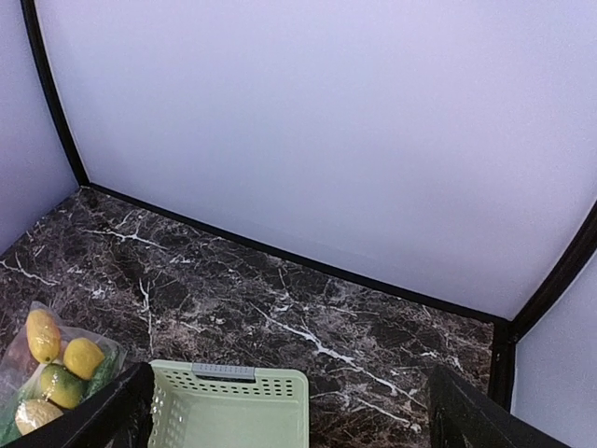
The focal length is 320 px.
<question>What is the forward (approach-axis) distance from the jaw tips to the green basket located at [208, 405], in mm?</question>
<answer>181</answer>
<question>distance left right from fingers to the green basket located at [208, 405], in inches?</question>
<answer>4.6 to the left</answer>
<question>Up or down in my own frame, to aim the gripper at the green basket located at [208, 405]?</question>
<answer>down</answer>
